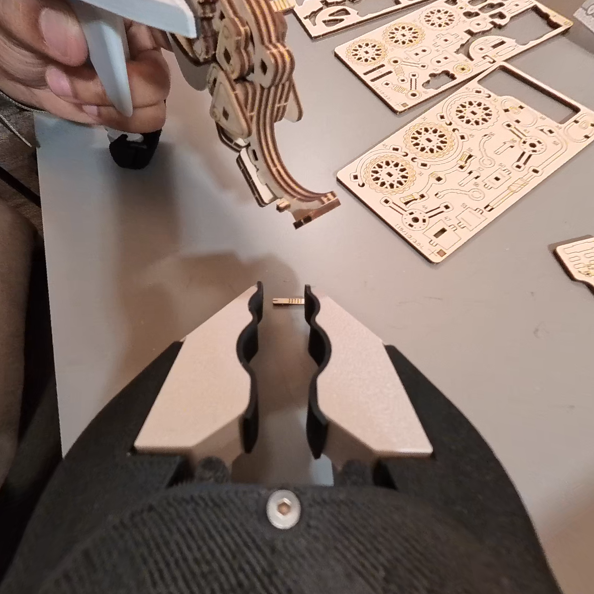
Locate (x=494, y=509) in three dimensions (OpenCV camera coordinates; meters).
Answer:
(0.037, 0.040, 0.053)

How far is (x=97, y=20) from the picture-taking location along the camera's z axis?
0.103 metres

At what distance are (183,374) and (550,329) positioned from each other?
0.606ft

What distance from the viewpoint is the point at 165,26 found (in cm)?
8.6

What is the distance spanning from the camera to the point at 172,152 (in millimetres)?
221

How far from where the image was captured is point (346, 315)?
0.108 meters

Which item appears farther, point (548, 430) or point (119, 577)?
point (548, 430)

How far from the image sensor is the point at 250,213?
19.6 cm

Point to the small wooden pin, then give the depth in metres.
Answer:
(288, 301), 0.167 metres

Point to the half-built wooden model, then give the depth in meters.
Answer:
(254, 93), 0.097 meters

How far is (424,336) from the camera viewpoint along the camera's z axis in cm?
15.9

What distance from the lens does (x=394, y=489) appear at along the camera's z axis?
0.056 metres

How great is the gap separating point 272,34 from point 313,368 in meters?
0.135

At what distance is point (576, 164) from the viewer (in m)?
0.199

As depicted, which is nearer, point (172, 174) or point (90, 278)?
point (90, 278)

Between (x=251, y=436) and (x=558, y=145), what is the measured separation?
0.263 m

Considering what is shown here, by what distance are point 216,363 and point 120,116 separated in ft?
0.556

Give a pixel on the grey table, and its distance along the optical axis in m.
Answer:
[173, 251], 0.187 m

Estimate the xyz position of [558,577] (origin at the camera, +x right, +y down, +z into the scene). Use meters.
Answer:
(0.108, 0.116, 0.117)

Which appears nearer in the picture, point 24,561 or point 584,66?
point 24,561
